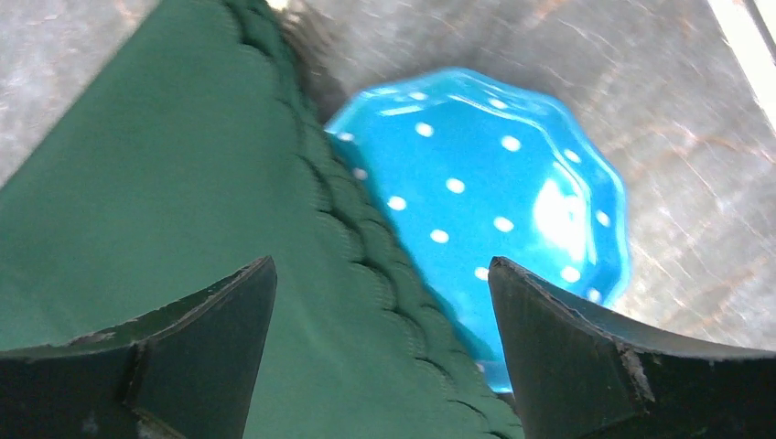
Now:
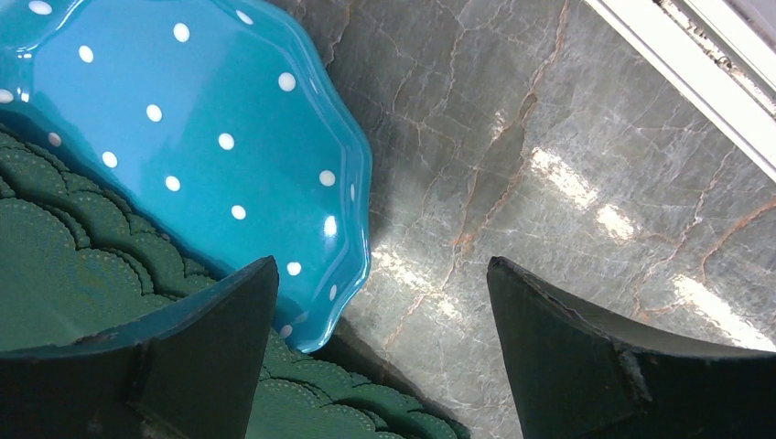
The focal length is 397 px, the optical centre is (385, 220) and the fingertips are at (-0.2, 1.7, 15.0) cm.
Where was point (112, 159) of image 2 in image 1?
[399, 203]
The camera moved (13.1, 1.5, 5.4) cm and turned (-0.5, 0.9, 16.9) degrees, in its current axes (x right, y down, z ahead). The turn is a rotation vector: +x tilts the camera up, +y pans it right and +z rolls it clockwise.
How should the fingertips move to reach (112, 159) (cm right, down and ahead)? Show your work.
Same point in image 1: (399, 203)
Lens distortion: small
With the camera's turn undone = (399, 203) rotated by (0.5, -0.9, -16.9) degrees = (387, 197)
Shift in x = 387 - 112 = 275 px
Pixels from centre = 387 - 385 = 2 px
Depth = (focal length * move right - pixels from centre * move ahead) / shift = (397 * 13.1 - 2 * 5.4) / 275 = (5200.7 - 10.8) / 275 = 5189.9 / 275 = 18.9 cm
Right of the camera: about -13.2 cm
Down from the camera: about -3.0 cm
Offset = (right, down, depth) - fingertips = (-13.2, -3.0, 18.9) - (-0.2, 1.7, 15.0) = (-13.0, -4.7, 3.9) cm
Between the fingers? no
